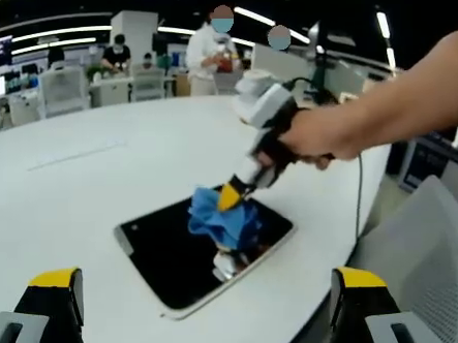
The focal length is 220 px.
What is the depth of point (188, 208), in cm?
34.4
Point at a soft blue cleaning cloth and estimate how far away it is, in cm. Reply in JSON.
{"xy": [234, 228], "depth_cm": 27.9}
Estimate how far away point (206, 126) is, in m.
0.771
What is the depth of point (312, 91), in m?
1.829
